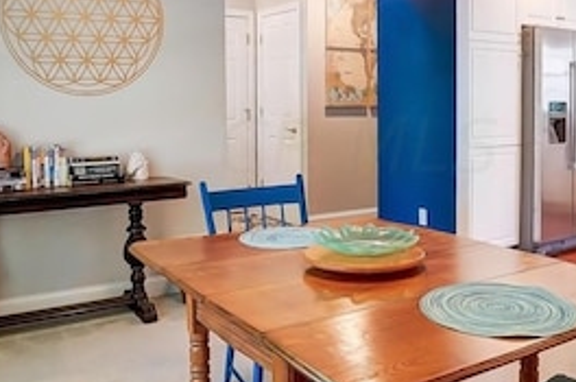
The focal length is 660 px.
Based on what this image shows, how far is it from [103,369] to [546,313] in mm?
2135

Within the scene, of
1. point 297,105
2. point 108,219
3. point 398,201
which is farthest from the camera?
point 297,105

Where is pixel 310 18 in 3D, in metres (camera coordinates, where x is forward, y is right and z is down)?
(5.97, 0.23, -1.60)

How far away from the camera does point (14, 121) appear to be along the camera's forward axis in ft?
11.8

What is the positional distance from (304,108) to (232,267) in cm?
434

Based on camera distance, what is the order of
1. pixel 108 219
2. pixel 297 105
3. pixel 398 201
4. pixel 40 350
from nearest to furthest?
pixel 40 350 → pixel 108 219 → pixel 398 201 → pixel 297 105

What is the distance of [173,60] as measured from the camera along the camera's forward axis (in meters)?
3.96

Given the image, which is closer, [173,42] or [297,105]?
[173,42]

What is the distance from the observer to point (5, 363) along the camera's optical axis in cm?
312

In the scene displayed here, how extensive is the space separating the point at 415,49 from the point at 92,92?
2.20 metres

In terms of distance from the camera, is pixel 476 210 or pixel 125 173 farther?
pixel 476 210

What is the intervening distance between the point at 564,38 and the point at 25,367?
4.09 metres

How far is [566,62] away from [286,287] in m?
3.93

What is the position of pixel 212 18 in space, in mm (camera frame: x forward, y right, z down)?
(4041, -445, -1067)

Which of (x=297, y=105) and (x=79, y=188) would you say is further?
(x=297, y=105)

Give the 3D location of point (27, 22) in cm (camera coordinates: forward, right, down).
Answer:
(356, -135, -89)

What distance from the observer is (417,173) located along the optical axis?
4.65m

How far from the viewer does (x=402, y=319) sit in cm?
141

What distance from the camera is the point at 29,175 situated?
3.50 m

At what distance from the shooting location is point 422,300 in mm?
1521

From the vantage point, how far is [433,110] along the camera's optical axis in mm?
4467

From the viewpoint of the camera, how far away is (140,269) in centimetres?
371

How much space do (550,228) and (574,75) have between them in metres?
1.19
